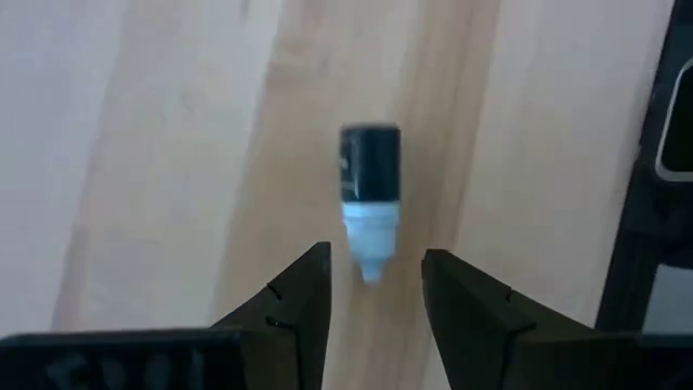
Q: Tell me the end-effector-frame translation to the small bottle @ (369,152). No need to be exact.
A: 0 centimetres left, 3 centimetres up, 1 centimetre forward.
